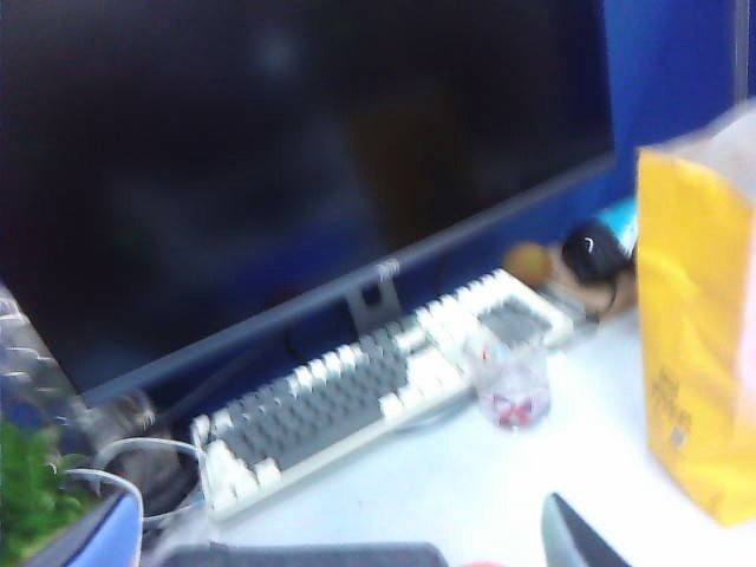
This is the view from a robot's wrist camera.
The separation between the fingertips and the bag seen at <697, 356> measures 336 mm.
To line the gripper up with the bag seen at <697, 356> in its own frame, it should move 211 mm right and 134 mm down.
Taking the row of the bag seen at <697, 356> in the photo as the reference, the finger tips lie below it.
